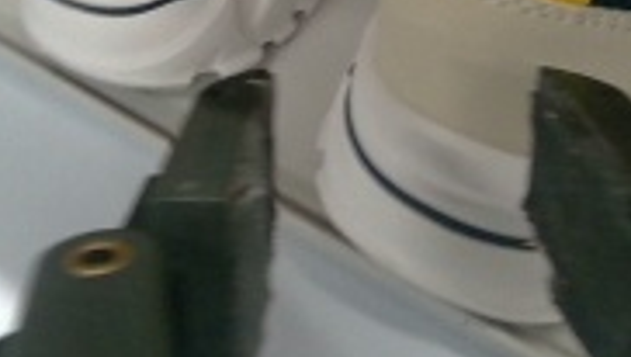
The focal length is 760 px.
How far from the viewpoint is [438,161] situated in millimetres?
146

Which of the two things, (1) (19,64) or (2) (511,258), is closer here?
(2) (511,258)

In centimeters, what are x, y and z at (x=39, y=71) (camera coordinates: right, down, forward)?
(-7.8, -3.1, 21.3)

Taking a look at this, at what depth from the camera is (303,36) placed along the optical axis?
0.700 ft

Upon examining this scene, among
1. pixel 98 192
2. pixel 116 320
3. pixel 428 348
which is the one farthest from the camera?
pixel 98 192

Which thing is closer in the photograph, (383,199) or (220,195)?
(220,195)

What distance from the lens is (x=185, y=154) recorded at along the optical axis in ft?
0.279

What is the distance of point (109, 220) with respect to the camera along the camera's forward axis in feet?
0.640

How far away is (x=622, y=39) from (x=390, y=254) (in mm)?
72

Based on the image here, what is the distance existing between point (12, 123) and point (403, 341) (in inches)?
4.90

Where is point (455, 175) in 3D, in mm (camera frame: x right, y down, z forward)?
(27, -1, 145)

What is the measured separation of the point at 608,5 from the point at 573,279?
0.157 feet

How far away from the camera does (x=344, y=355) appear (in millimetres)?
171

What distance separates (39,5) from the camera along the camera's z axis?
197mm

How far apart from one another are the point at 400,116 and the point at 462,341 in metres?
0.055

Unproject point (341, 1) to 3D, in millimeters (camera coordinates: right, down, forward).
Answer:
(8, -52, 218)

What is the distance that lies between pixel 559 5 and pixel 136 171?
0.124 meters

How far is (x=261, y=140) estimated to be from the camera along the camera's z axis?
0.089 metres

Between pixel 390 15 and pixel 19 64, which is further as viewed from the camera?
pixel 19 64

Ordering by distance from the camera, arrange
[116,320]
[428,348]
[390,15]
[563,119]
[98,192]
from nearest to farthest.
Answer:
[116,320], [563,119], [390,15], [428,348], [98,192]

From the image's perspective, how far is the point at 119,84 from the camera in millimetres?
199

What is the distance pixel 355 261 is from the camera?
177 mm

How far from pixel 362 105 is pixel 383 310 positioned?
4.9 centimetres
